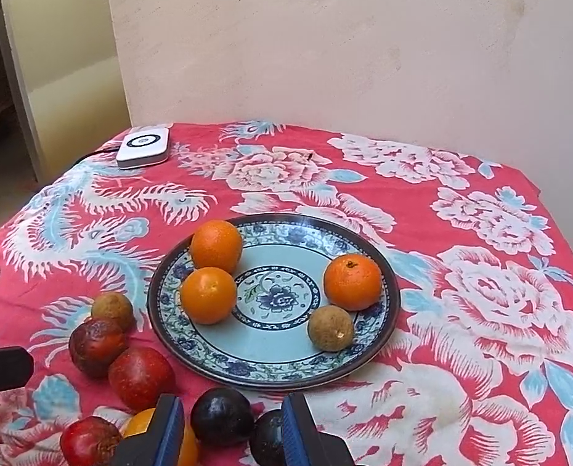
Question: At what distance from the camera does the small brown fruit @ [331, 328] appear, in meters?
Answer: about 0.183 m

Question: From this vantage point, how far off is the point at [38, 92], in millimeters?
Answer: about 1245 mm

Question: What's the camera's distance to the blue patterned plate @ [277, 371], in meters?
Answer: about 0.180 m

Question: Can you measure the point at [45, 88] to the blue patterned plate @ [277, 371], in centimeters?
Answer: about 163.0 cm

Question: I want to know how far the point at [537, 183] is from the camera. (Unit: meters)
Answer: about 0.446 m

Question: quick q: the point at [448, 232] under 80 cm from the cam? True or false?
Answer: true

